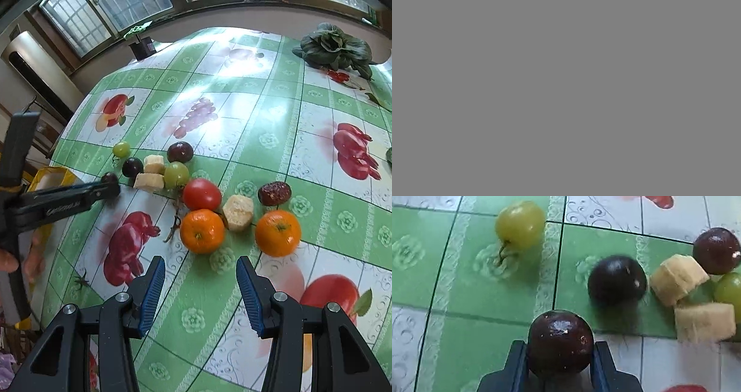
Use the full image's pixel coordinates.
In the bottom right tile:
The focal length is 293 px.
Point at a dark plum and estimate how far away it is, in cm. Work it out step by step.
Position in the image: (560, 343)
Opposite edges: (527, 345), (593, 339)
Size in the image = √((593 − 527)² + (345 − 339)²) = 66 px
Actual size ≈ 2.7 cm
Depth = focal length × actual size / size in the image = 293 × 2.7 / 66 = 12.0 cm
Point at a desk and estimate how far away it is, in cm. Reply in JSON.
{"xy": [486, 237], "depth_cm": 15.3}
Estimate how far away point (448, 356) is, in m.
0.129
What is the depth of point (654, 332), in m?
0.144
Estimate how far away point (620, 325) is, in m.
0.143
